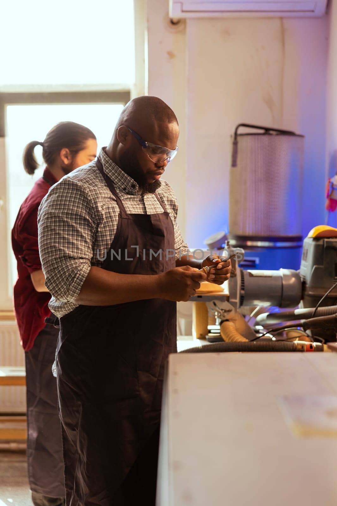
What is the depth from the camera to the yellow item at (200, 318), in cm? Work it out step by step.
Edges: (200, 301), (200, 339)
Physical size across the line of sight ~ 17.2 cm
Size in the image = 339 - 301 = 38 px
Focal length ~ 450 px
Distance from the camera = focal length * physical size / size in the image = 450 * 17.2 / 38 = 203.7 cm
